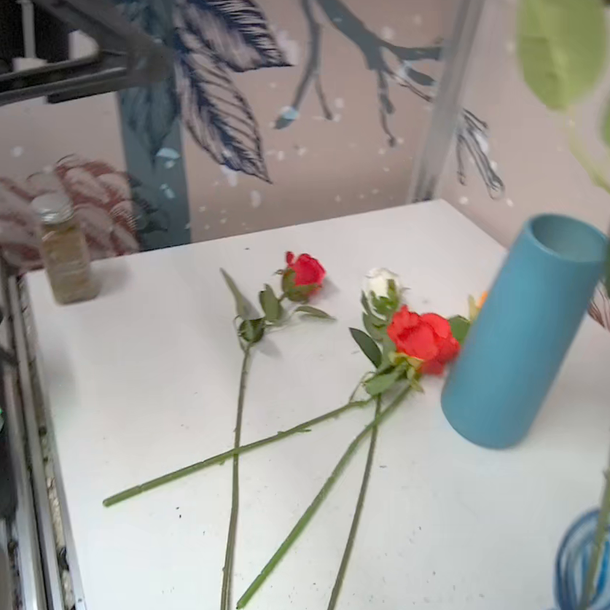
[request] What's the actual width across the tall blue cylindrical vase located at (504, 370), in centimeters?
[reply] 8
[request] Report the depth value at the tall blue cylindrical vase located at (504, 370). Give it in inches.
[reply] 18
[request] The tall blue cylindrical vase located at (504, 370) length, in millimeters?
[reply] 221
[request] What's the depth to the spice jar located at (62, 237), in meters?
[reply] 0.56
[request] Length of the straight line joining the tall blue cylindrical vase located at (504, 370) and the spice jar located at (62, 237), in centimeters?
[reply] 50
